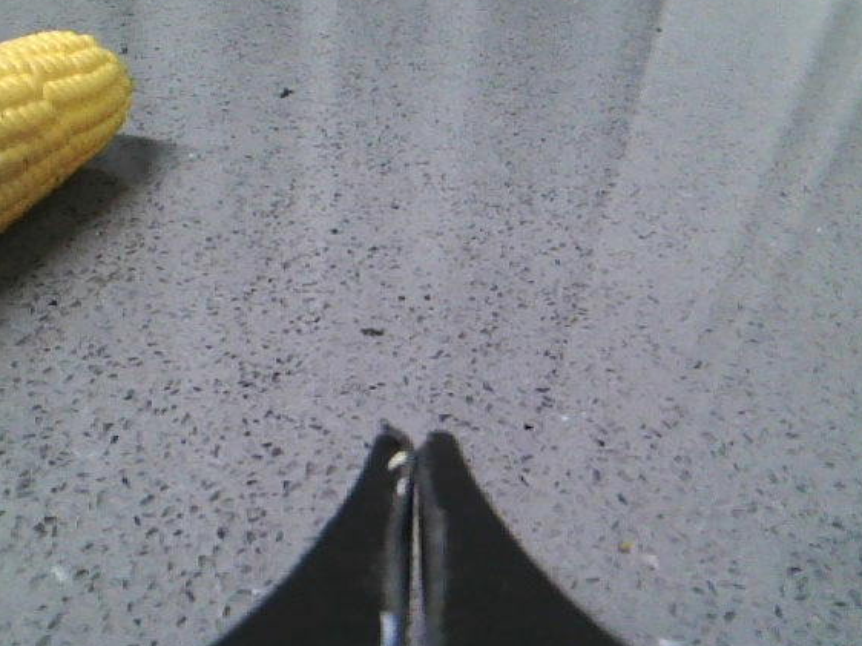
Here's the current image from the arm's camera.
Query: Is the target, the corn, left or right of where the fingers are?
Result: left
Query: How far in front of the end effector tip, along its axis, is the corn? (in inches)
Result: 4.1
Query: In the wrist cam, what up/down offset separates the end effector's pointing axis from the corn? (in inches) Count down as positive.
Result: -1.4
